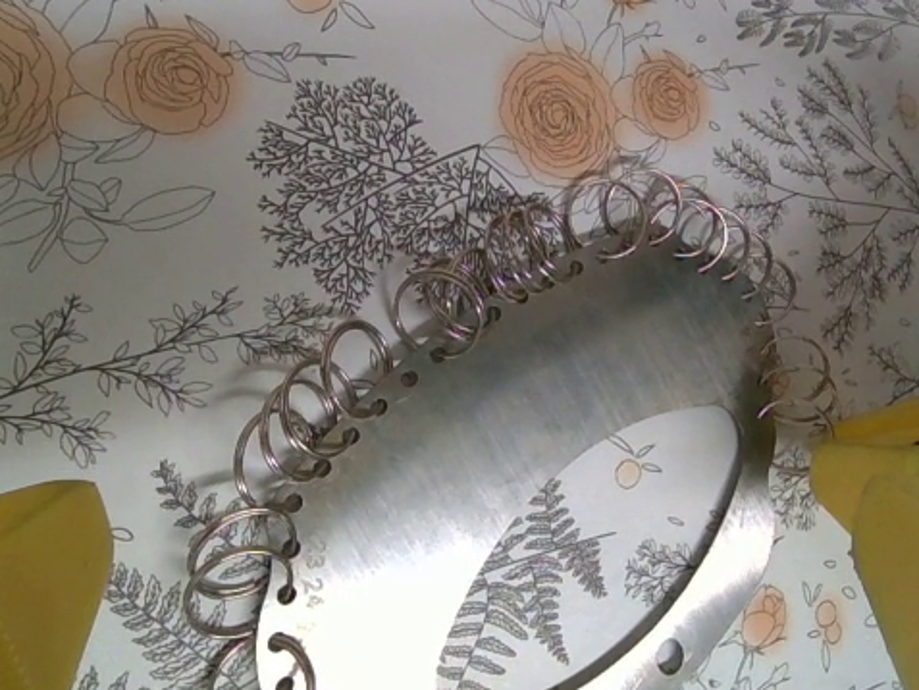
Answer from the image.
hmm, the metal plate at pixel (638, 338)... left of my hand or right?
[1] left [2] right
[2] right
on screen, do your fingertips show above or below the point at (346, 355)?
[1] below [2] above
[1] below
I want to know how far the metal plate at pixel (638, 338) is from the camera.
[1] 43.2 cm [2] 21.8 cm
[2] 21.8 cm
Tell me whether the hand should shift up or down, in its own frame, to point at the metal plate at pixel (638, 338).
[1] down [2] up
[1] down
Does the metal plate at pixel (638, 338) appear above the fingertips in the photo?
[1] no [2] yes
[2] yes
